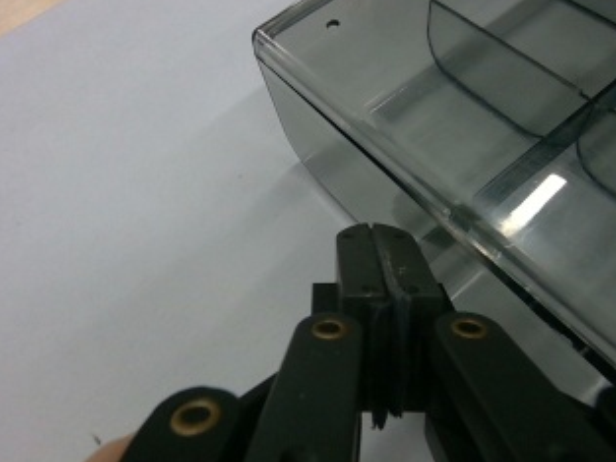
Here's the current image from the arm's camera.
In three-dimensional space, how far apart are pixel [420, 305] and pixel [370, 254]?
Somewhere around 1.9 cm.
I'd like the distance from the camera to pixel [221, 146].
Its depth is about 15.8 cm.
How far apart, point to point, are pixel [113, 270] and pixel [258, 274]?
Straight line: 4.9 cm.
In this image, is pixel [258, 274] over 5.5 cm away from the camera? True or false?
true
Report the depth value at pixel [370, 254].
Roughly 8.8 cm from the viewpoint.
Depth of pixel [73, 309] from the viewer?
About 13.7 cm from the camera.
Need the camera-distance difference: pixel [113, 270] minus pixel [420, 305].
Approximately 6.9 cm.
